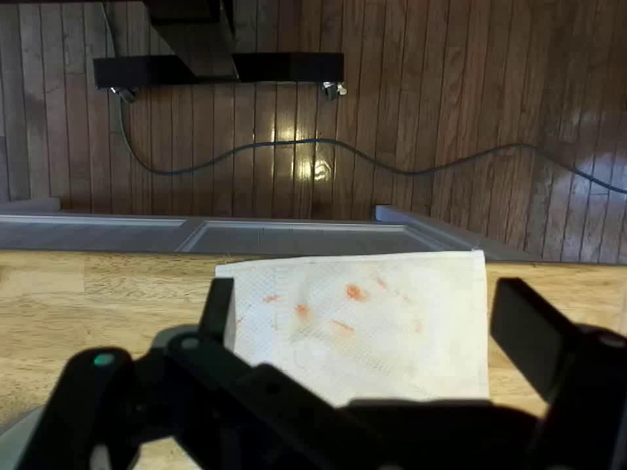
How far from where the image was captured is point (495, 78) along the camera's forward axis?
1.374 m

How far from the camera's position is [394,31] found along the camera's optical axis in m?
1.324

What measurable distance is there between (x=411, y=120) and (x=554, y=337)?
1.310 metres

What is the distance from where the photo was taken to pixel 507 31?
53.21 inches

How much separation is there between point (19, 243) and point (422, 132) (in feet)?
3.695

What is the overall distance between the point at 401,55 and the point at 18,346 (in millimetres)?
1192

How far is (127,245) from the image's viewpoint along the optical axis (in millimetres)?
512

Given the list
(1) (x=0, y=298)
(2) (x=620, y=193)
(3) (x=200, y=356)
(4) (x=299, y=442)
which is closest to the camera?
(4) (x=299, y=442)

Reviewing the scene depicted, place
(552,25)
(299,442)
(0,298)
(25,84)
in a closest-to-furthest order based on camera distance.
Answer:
1. (299,442)
2. (0,298)
3. (25,84)
4. (552,25)

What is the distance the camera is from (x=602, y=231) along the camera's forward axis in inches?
58.43

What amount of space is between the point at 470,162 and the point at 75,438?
1437 mm

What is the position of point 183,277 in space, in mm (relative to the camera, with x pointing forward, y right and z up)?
(468, -129, -43)

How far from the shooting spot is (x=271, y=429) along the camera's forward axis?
0.081m

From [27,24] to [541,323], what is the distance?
150.1 cm

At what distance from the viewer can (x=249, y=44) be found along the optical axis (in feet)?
4.252

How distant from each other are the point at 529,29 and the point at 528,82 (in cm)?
13.8

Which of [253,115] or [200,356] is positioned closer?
[200,356]

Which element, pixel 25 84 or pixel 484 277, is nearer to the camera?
pixel 484 277

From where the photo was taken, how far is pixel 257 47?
4.263ft

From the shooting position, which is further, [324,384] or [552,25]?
[552,25]

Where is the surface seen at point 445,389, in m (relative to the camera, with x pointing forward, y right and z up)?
(0.503, 0.134, -0.159)

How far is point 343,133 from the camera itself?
136.7cm

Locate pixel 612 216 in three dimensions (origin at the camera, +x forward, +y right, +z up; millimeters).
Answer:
(1479, 872, 54)
